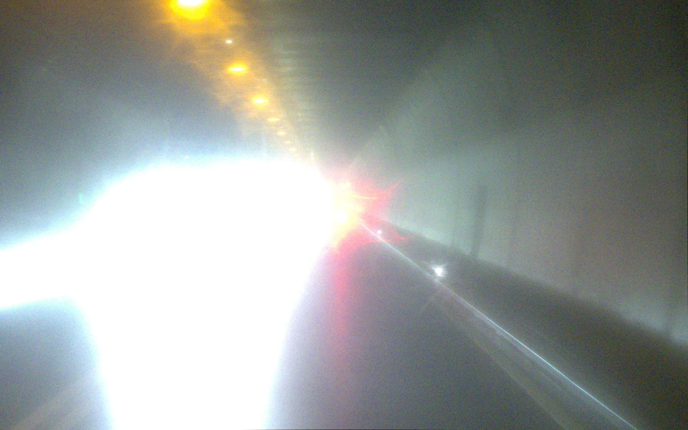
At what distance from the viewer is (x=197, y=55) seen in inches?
1192

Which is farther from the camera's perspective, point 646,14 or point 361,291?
point 361,291

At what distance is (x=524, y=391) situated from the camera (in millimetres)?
9803

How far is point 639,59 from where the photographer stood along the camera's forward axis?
12993 millimetres

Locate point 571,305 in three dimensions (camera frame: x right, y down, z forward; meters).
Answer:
(2.86, 1.17, 15.27)

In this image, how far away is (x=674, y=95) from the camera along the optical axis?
11.6 metres

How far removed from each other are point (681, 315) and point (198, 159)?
2430 inches

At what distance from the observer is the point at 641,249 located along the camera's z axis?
13158mm

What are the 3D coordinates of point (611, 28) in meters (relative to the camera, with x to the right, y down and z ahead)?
(3.12, -2.08, 14.17)

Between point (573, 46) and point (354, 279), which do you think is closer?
point (573, 46)

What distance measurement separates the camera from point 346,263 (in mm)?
28644

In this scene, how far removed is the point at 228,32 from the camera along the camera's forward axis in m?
26.9

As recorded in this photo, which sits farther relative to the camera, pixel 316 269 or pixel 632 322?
pixel 316 269

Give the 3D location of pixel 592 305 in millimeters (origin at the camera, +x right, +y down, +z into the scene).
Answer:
(3086, 1160, 15129)

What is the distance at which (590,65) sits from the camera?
15.7 metres

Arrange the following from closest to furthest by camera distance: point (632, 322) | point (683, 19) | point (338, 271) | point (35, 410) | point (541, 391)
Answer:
point (35, 410) → point (541, 391) → point (683, 19) → point (632, 322) → point (338, 271)

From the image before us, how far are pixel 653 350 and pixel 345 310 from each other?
17486 millimetres

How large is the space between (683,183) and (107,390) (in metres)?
5.70

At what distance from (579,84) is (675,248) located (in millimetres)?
5410

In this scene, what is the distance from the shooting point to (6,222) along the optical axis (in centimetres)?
2742

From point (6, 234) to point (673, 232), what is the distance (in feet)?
62.3

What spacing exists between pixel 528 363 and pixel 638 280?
2.44 m

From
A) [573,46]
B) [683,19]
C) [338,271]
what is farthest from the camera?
[338,271]
